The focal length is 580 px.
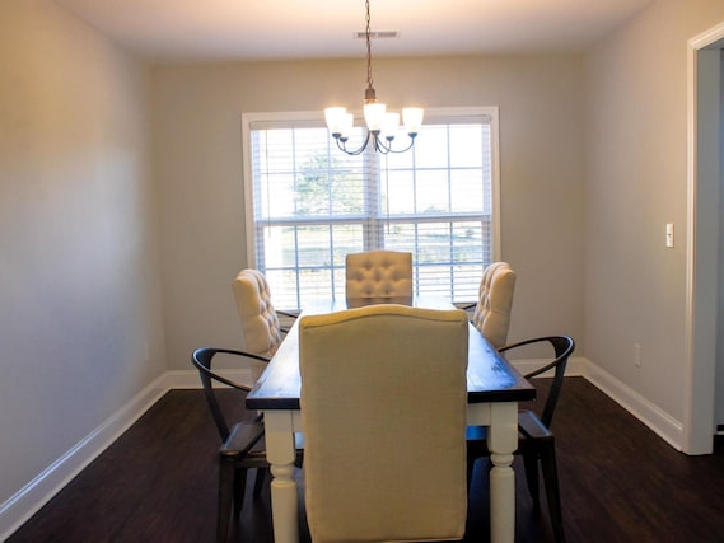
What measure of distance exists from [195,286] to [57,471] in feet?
5.89

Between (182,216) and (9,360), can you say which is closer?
(9,360)

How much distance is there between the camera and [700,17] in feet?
9.07

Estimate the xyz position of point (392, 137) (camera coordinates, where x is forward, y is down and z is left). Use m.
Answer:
(2.87, -0.66, -0.15)

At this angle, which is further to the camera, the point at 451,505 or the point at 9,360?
the point at 9,360

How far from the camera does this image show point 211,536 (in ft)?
7.69

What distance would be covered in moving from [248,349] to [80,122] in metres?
1.63

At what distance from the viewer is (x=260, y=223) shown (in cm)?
437

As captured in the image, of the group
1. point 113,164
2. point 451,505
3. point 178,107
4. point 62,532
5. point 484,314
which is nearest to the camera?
point 451,505

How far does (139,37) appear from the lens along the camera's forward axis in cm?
361

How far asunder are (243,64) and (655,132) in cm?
281

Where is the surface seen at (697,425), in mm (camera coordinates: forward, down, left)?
(2936, 788, -1719)

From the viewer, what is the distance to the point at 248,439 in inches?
85.7

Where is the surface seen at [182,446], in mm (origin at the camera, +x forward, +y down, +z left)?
(3276, 992, 1013)

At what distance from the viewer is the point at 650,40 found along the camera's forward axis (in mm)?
3244

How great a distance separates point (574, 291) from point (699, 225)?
1.59 metres

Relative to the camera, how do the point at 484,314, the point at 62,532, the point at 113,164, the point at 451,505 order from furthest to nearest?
the point at 113,164
the point at 484,314
the point at 62,532
the point at 451,505

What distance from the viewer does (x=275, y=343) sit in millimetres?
3015

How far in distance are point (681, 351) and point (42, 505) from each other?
10.6 feet

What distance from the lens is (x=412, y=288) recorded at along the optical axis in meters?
4.04

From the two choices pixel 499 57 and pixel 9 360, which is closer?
pixel 9 360

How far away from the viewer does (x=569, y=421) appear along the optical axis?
11.4ft

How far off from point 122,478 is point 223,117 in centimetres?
257
